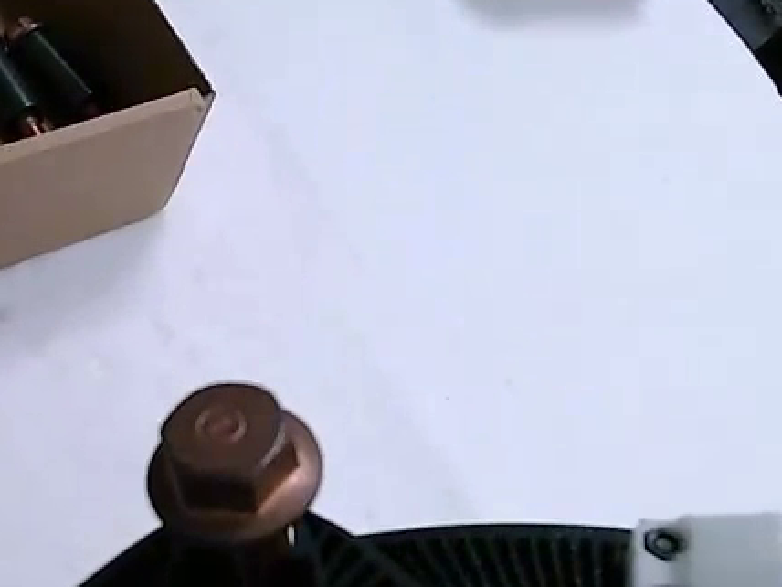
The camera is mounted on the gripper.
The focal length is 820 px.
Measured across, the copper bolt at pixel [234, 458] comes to 23 mm.
